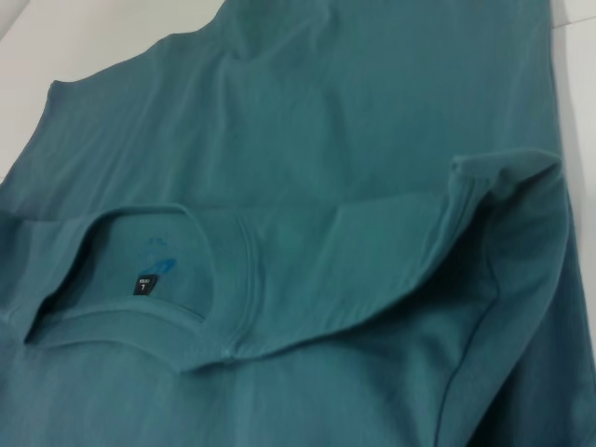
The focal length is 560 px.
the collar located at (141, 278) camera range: 365 mm.
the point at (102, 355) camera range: 342 mm.
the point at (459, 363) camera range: 227 mm.
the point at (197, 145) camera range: 423 mm.
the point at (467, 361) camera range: 226 mm.
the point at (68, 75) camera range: 671 mm.
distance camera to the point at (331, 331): 265 mm.
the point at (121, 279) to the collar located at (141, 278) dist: 19 mm.
